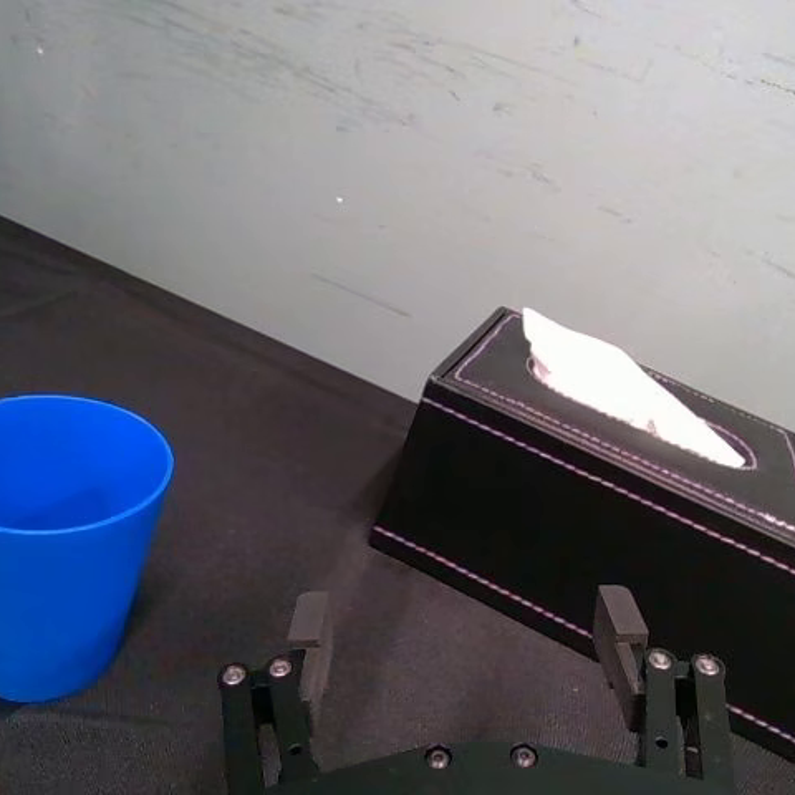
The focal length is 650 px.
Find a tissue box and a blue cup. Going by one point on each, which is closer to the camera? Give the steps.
Tissue box: at (792, 563), depth ≈ 24.3 cm
Blue cup: at (42, 487), depth ≈ 21.8 cm
Depths: 21.8 < 24.3
Closer to the camera: blue cup
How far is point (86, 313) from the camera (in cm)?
41.6
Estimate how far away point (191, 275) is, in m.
0.776
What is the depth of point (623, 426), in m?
0.287
